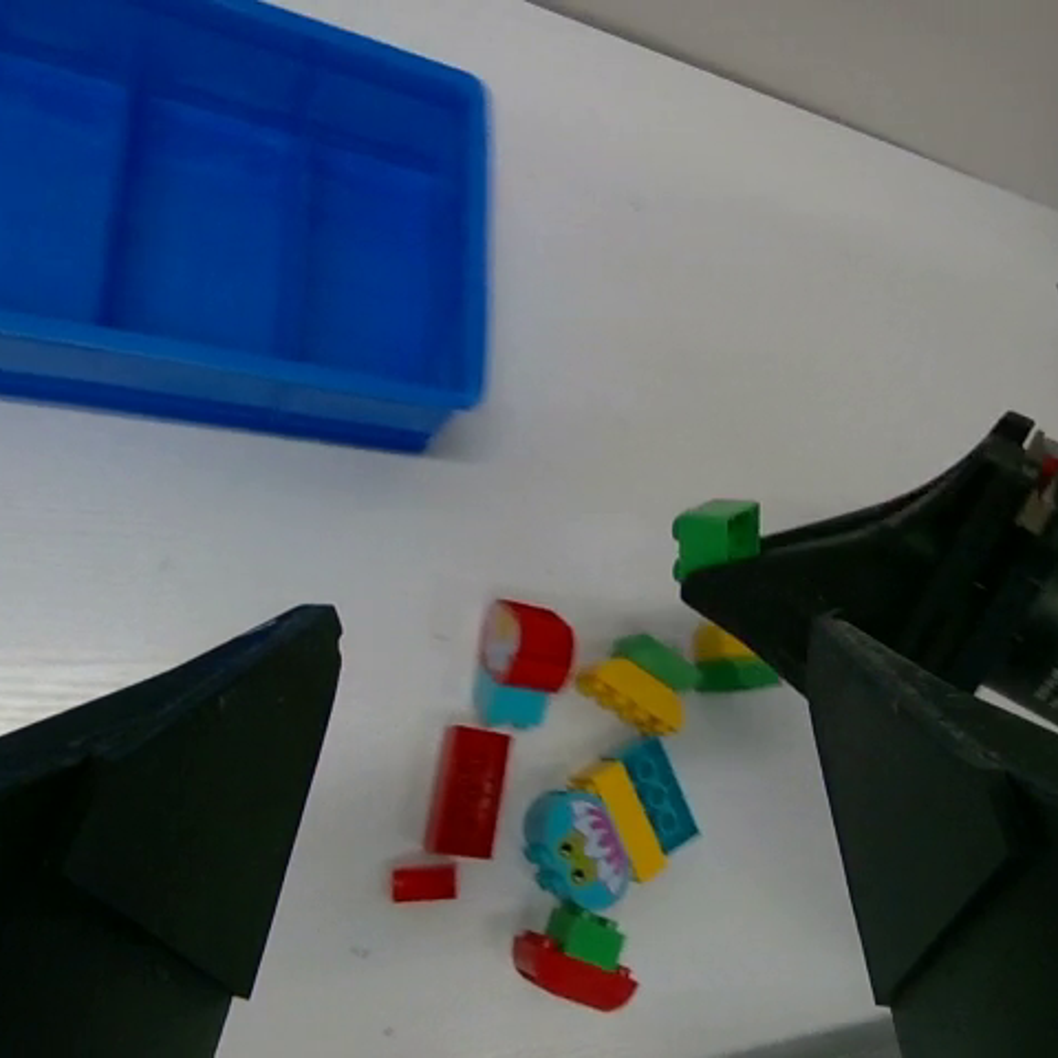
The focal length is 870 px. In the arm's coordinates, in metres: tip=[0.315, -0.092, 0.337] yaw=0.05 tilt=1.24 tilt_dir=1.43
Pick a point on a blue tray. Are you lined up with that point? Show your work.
Blue tray: pixel (208, 210)
Spot straight below the gripper: (276, 749)
Gap right in the picture ≈ -0.070 m
Gap up in the picture ≈ 0.280 m
Picture right, in the arm's axes = (cos(yaw), sin(yaw)) = (cos(0.05), sin(0.05)) = (0.999, 0.050)
Picture up, in the arm's axes = (-sin(yaw), cos(yaw)) = (-0.050, 0.999)
Move = gap right × picture right + gap up × picture up = -0.070 × (0.999, 0.050) + 0.280 × (-0.050, 0.999) = (-0.084, 0.276) m
New position = tip + move = (0.315, -0.092) + (-0.084, 0.276) = (0.231, 0.184) m
Distance to move = √((-0.084)² + 0.276²) = 0.288 m
Lined up (within 0.02 m)? 0.288 ≥ 0.02, so no
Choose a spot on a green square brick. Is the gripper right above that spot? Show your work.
Green square brick: pixel (585, 935)
Spot straight below the gripper: (276, 749)
Gap right in the picture ≈ 0.158 m
Gap up in the picture ≈ -0.089 m
Picture right, in the arm's axes = (cos(yaw), sin(yaw)) = (cos(0.05), sin(0.05)) = (0.999, 0.050)
Picture up, in the arm's axes = (-sin(yaw), cos(yaw)) = (-0.050, 0.999)
Move = gap right × picture right + gap up × picture up = 0.158 × (0.999, 0.050) + (-0.089) × (-0.050, 0.999) = (0.162, -0.081) m
New position = tip + move = (0.315, -0.092) + (0.162, -0.081) = (0.477, -0.173) m
Distance to move = √(0.162² + (-0.081)²) = 0.181 m
Lined up (within 0.02 m)? 0.181 ≥ 0.02, so no
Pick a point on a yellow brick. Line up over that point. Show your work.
Yellow brick: pixel (605, 781)
Spot straight below the gripper: (276, 749)
Gap right in the picture ≈ 0.167 m
Gap up in the picture ≈ -0.012 m
Picture right, in the arm's axes = (cos(yaw), sin(yaw)) = (cos(0.05), sin(0.05)) = (0.999, 0.050)
Picture up, in the arm's axes = (-sin(yaw), cos(yaw)) = (-0.050, 0.999)
Move = gap right × picture right + gap up × picture up = 0.167 × (0.999, 0.050) + (-0.012) × (-0.050, 0.999) = (0.167, -0.004) m
New position = tip + move = (0.315, -0.092) + (0.167, -0.004) = (0.482, -0.096) m
Distance to move = √(0.167² + (-0.004)²) = 0.167 m
Lined up before the move (within 0.02 m)? 0.167 ≥ 0.02, so no
